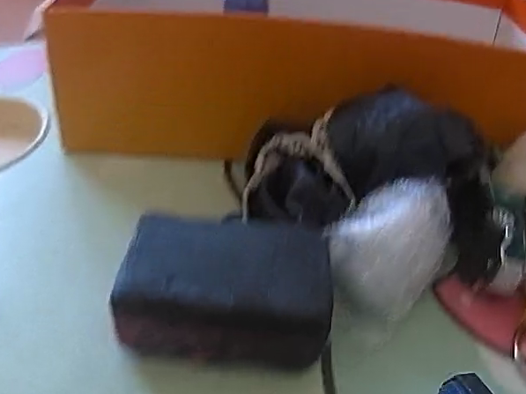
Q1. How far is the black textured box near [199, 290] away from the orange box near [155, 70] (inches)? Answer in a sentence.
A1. The estimated distance from the orange box near [155, 70] to the black textured box near [199, 290] is 3.9 in.

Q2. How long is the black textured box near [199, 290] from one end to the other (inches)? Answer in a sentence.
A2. At its longest, the black textured box near [199, 290] measures roughly 2.2 in.

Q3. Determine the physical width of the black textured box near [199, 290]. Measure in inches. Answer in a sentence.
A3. Width-wise, the black textured box near [199, 290] comes in at 1.5 in.

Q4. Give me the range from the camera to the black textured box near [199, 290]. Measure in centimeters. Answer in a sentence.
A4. The camera is separated from the black textured box near [199, 290] by 13.8 cm.

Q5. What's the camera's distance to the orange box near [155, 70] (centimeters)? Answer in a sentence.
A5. The range from the camera to the orange box near [155, 70] is 20.0 cm.

